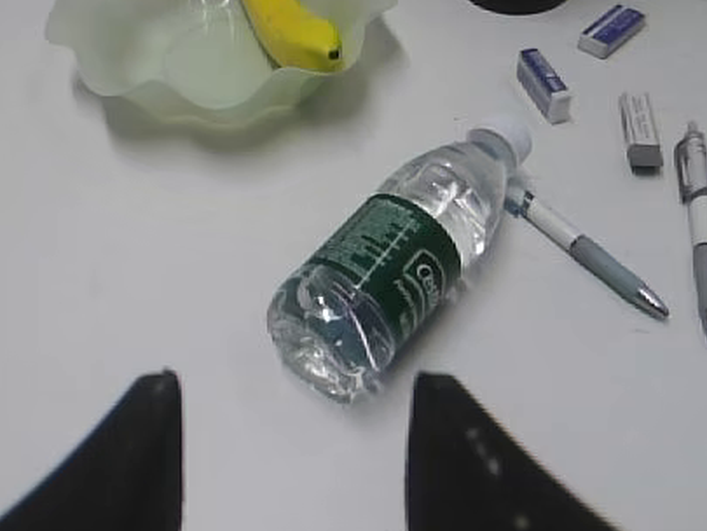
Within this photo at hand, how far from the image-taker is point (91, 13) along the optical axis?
0.538m

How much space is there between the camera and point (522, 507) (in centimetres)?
8.7

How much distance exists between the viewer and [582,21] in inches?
22.78

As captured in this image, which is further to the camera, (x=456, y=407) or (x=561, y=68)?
(x=561, y=68)

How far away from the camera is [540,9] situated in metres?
0.585

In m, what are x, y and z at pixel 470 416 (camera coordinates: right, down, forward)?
(0.014, 0.018, 0.106)

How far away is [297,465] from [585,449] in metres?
0.124

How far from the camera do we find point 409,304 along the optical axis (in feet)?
1.264

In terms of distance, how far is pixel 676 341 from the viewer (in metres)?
0.421

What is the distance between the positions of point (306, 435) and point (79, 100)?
28.4 cm

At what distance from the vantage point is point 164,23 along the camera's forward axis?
0.583 m

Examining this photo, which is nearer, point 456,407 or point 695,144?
point 456,407

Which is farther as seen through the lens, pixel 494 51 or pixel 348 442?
pixel 494 51

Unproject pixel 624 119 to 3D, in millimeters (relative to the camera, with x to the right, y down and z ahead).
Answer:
(156, -85, 513)

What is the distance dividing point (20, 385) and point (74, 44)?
0.215 metres

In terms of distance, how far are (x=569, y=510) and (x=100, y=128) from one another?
484mm

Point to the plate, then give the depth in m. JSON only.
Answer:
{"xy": [89, 9], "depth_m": 0.537}

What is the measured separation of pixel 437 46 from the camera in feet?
1.859

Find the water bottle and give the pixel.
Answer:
(404, 261)
